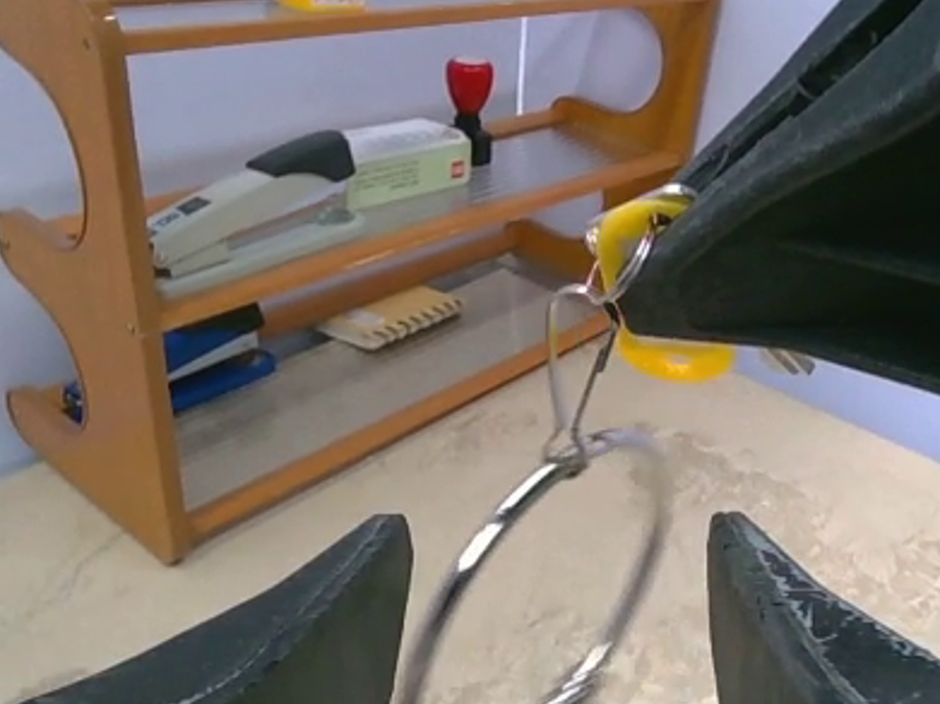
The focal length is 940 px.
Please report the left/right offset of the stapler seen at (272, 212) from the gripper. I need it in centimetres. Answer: Roughly 18.0 cm to the left for the stapler seen at (272, 212).
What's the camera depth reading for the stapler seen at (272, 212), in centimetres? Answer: 53.1 cm, roughly.
